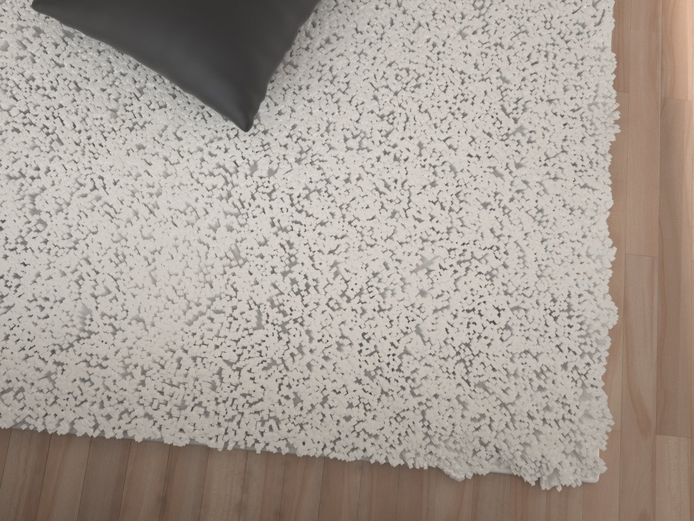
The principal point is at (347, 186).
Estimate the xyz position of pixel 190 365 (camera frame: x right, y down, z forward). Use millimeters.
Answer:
(-344, 393, 1315)

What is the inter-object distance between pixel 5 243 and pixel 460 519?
1.19 meters

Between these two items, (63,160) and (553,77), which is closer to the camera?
(63,160)

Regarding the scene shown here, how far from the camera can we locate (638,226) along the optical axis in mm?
1482

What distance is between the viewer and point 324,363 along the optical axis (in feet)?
4.39

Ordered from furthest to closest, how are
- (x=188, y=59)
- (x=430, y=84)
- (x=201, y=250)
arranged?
(x=430, y=84)
(x=201, y=250)
(x=188, y=59)

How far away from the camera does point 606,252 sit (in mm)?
1437

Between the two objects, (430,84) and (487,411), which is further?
(430,84)

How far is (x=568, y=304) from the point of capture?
143 cm

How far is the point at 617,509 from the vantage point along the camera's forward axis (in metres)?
1.36

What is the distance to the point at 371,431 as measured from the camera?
4.32ft

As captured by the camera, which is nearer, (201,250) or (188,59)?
(188,59)

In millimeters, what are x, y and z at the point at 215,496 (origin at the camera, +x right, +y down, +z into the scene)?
(-288, 677, 1304)

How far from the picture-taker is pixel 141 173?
1.38 m

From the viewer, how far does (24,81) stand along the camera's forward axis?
1.39 m

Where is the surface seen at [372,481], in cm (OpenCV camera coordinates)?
(6, 66, 133)

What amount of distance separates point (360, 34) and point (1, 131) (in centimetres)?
87

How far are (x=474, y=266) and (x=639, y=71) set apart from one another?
26.9 inches

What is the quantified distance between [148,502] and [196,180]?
0.71m

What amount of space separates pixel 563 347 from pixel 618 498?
36cm

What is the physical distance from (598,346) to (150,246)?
106 centimetres

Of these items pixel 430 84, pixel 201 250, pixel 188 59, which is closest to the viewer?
pixel 188 59

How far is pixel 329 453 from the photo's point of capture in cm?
131
